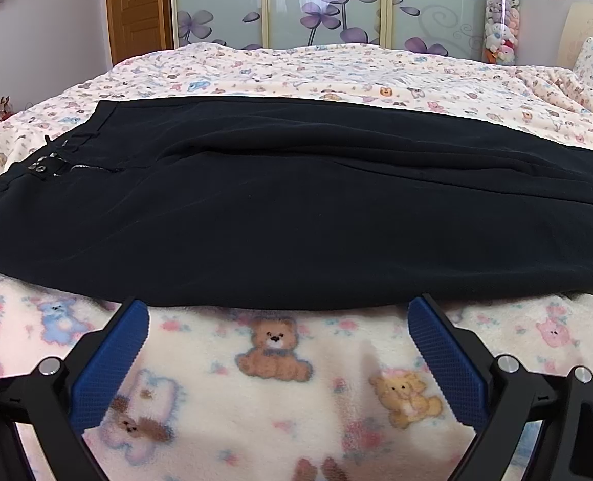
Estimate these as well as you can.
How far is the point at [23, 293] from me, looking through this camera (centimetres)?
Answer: Approx. 13.7 centimeters
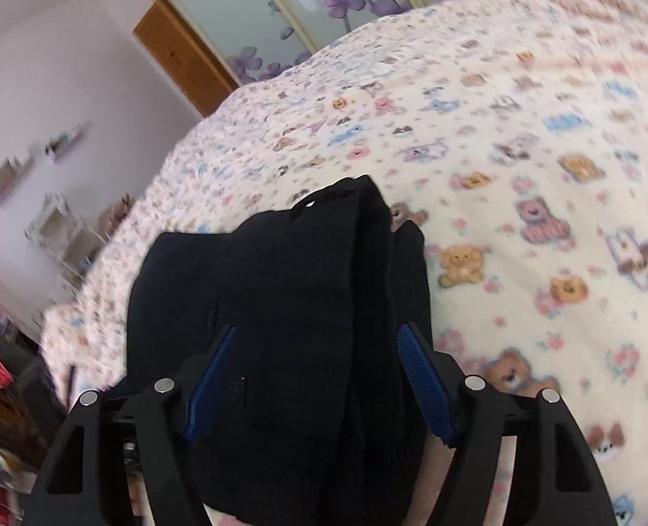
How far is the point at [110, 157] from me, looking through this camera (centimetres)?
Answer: Approx. 189.6 centimeters
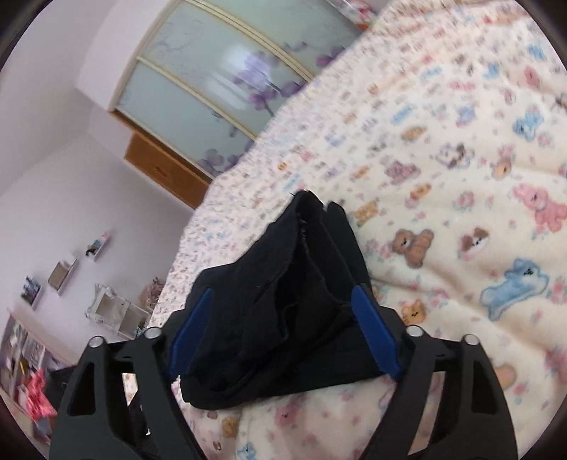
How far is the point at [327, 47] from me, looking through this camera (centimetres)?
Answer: Approx. 144.6 centimeters
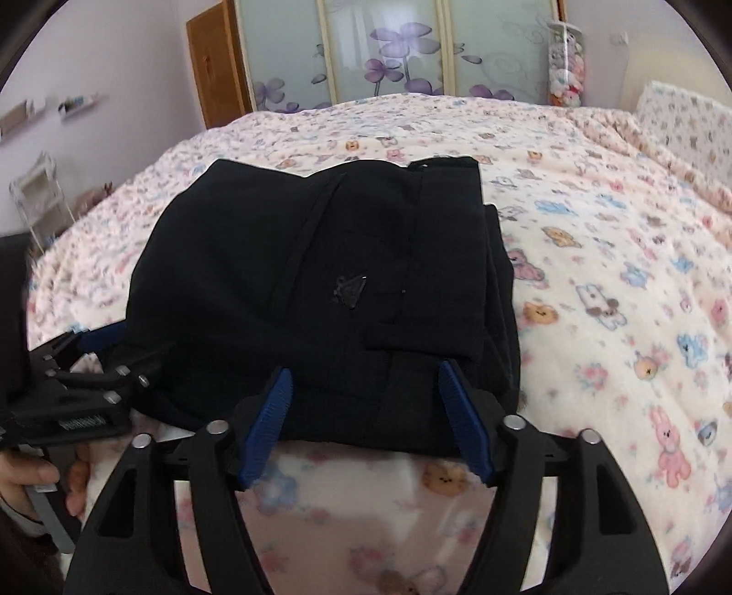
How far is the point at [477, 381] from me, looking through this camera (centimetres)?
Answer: Approx. 10.4 centimeters
